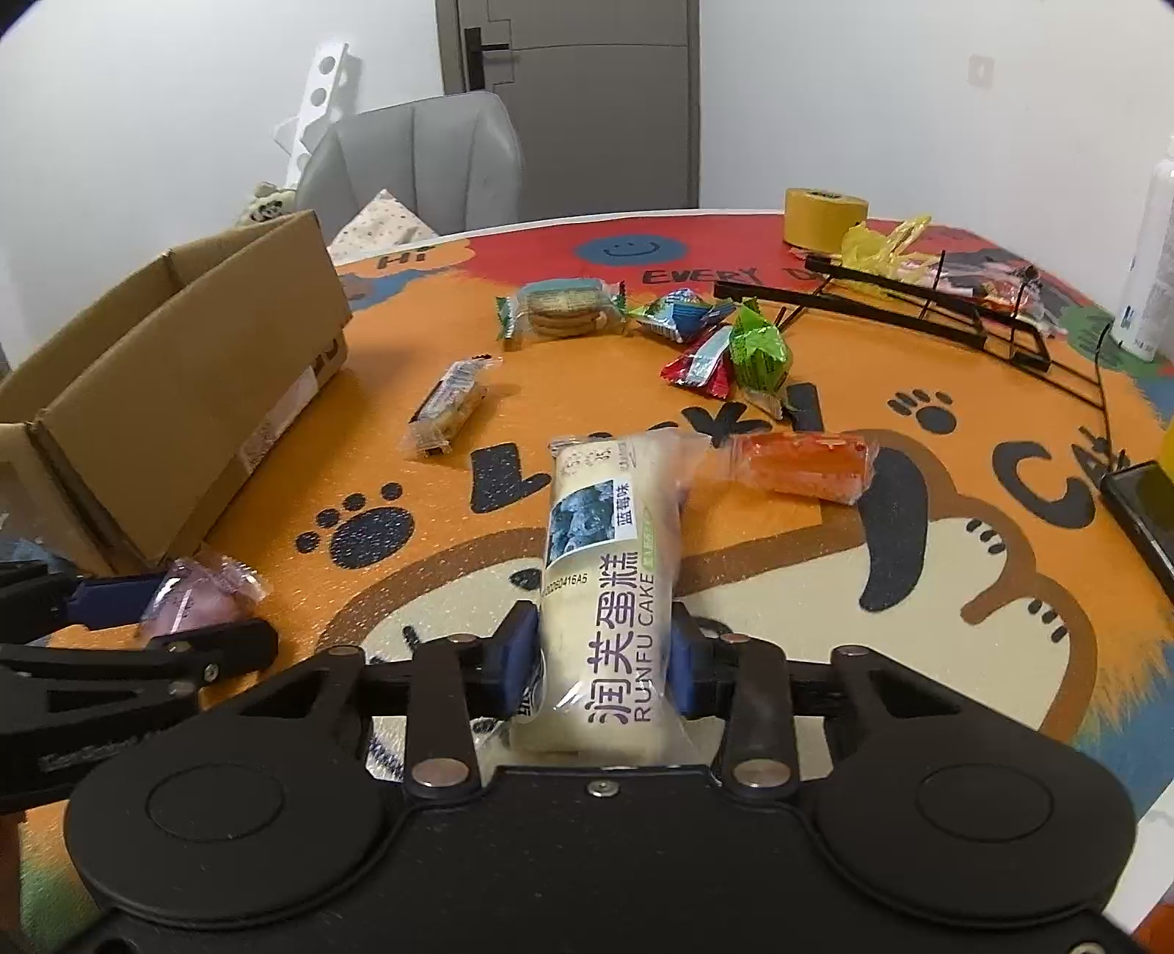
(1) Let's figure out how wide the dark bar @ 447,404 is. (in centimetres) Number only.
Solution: 2.2
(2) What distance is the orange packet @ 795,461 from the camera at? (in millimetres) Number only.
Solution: 203
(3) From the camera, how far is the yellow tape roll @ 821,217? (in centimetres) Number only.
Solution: 41.9
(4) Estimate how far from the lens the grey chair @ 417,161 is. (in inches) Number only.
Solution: 36.1
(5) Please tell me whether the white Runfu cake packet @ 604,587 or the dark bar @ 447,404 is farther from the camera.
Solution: dark bar
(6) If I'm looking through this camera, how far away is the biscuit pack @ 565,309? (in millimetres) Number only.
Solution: 312
